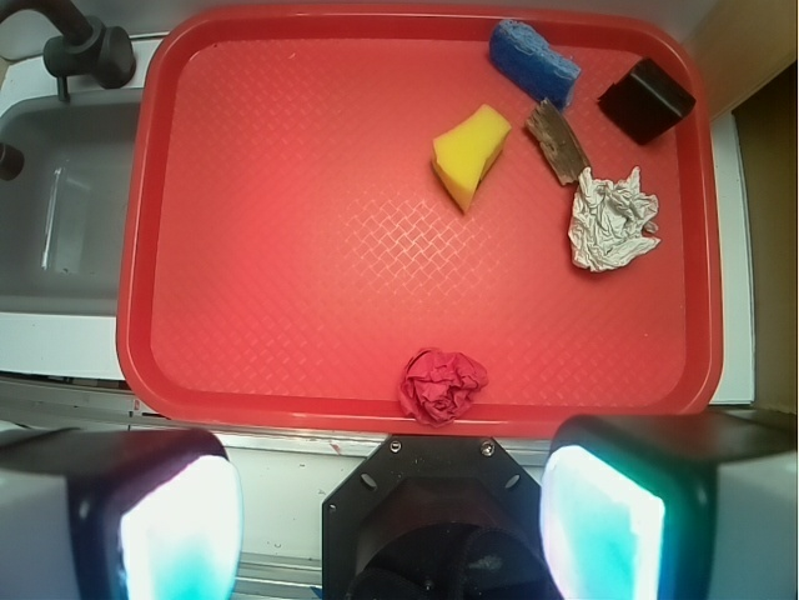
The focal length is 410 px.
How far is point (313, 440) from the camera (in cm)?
29.0
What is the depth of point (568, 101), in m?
0.299
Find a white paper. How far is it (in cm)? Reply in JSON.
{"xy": [612, 221], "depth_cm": 27.6}
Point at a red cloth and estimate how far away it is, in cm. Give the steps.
Pixel: (443, 386)
Opposite edges: (414, 418), (462, 353)
Apparent size = √((462 - 414)² + (418 - 353)²) = 81 px
True size ≈ 5.3 cm
Depth = focal length · true size / apparent size = 410 · 5.3 / 81 = 26.8 cm
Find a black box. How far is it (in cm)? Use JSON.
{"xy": [646, 101], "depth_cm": 26.7}
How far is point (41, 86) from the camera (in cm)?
32.1
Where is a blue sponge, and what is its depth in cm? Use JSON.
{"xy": [536, 64], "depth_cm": 28.4}
